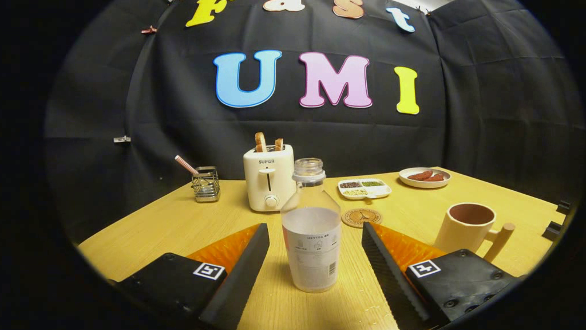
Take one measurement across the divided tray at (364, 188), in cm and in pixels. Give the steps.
Real span ≈ 16.5 cm
Edges: (338, 190), (390, 187)
Span in pixels = sqrt((390 - 338)^2 + (190 - 187)^2) = 52 px
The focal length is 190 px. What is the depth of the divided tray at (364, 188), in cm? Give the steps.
Depth = focal length * real span / span in pixels = 190 * 16.5 / 52 = 60.3 cm
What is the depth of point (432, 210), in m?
0.398
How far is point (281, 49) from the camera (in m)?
0.735
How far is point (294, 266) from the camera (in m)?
0.175
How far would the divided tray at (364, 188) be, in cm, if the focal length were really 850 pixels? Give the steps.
Depth = focal length * real span / span in pixels = 850 * 16.5 / 52 = 269.7 cm
